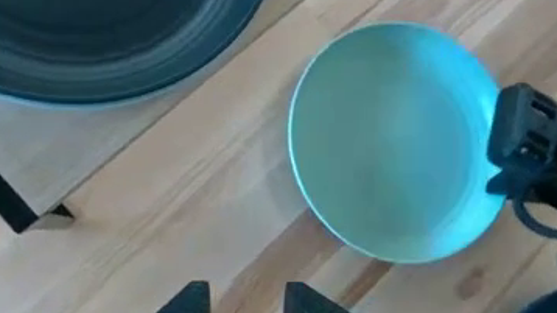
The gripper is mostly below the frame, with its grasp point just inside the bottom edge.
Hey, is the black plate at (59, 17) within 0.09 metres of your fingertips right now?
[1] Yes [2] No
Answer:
[2] No
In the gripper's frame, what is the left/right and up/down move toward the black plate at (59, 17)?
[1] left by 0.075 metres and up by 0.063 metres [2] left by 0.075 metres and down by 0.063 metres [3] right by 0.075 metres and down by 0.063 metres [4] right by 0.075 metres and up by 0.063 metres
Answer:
[1] left by 0.075 metres and up by 0.063 metres
